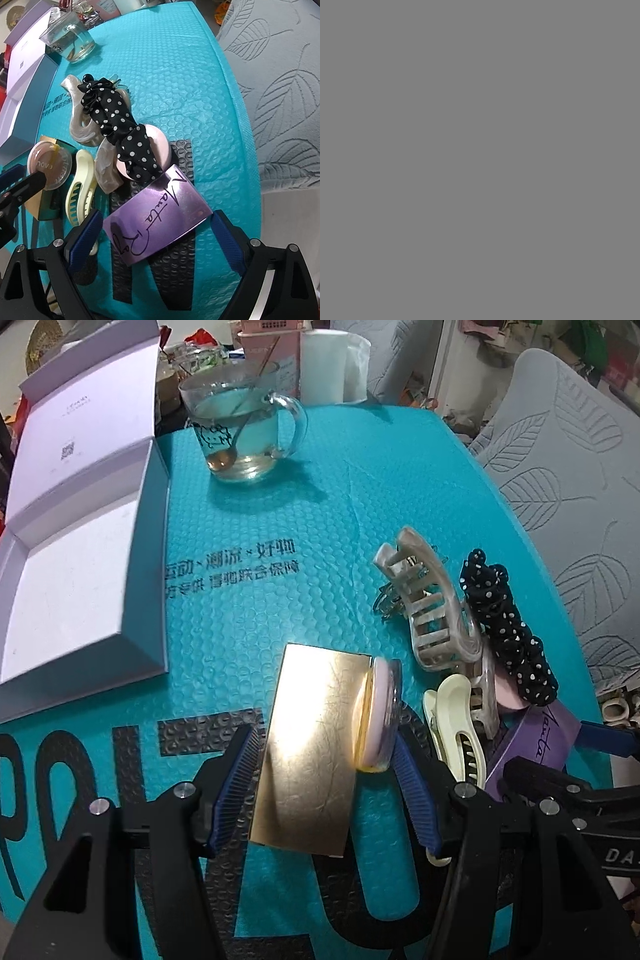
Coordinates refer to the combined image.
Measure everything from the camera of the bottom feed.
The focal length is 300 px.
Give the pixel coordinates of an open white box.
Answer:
(62, 595)

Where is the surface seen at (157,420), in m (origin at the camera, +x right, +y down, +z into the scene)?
(-0.246, -0.337, 0.319)

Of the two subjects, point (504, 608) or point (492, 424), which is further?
point (492, 424)

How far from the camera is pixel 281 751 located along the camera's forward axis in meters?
0.115

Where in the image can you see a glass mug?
[245,437]

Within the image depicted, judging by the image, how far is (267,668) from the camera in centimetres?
18.2

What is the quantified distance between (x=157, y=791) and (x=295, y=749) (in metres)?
0.108

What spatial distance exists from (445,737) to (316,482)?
0.235 metres

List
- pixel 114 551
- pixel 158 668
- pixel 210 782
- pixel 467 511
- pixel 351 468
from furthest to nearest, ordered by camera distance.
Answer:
1. pixel 351 468
2. pixel 467 511
3. pixel 114 551
4. pixel 158 668
5. pixel 210 782

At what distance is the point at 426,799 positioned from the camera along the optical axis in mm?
71

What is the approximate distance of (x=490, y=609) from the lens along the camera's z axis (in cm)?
13.7

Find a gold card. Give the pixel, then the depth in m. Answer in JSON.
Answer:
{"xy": [311, 749], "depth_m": 0.114}

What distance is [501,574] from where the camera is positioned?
139 millimetres

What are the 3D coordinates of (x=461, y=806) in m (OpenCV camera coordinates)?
(0.037, 0.044, 0.064)

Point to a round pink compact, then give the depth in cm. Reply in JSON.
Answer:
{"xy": [380, 714], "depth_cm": 10.7}

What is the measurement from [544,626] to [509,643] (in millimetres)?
98

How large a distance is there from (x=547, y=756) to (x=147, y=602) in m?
0.275

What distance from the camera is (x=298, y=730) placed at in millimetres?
119

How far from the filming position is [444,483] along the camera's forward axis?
25.5cm

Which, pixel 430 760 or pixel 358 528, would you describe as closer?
pixel 430 760

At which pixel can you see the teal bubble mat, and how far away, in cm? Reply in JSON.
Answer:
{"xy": [274, 516], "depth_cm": 23.3}

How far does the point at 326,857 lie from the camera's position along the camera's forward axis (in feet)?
0.451
